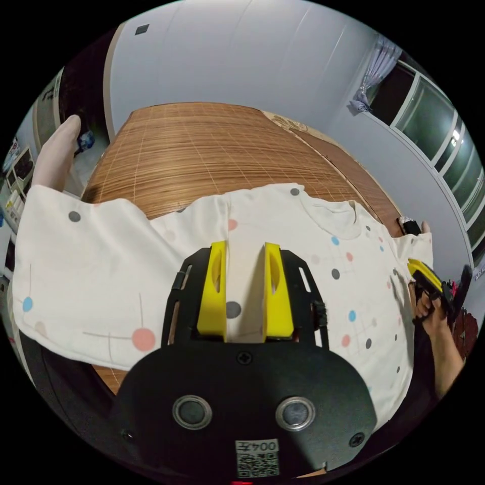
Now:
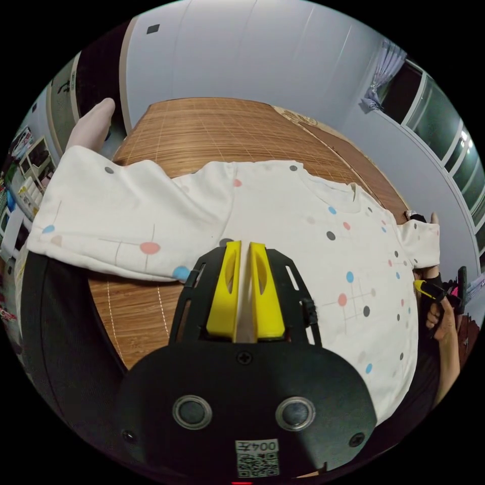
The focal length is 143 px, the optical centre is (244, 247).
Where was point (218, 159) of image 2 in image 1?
[208, 185]
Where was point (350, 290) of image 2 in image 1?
[353, 329]
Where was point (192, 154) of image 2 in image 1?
[177, 180]
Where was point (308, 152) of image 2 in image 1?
[305, 167]
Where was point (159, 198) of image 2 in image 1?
[141, 257]
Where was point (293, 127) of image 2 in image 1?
[286, 135]
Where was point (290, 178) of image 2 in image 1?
[292, 205]
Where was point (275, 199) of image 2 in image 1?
[278, 239]
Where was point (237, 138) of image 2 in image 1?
[228, 154]
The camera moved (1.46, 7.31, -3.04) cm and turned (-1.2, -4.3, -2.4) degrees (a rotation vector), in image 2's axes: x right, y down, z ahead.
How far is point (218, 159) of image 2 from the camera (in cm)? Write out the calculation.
Same point in image 1: (208, 185)
Lens distortion: too large to triangulate
Depth by eye ≈ 28.3 cm
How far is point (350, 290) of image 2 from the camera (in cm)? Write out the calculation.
Same point in image 1: (353, 329)
Lens distortion: too large to triangulate
Depth by eye ≈ 20.6 cm
